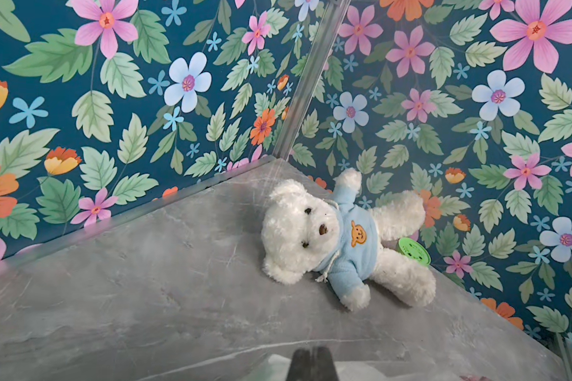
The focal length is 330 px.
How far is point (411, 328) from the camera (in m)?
0.543
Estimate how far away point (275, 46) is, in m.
0.625
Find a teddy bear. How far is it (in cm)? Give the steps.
Pixel: (321, 235)
Opposite edges: (341, 173), (351, 310)
Span in the image = √((351 - 341)² + (310 - 173)²) = 137 px
Real span ≈ 21.2 cm
Distance from the camera = focal length × real span / span in the image = 330 × 21.2 / 137 = 51.1 cm
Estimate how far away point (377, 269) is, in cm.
55.9
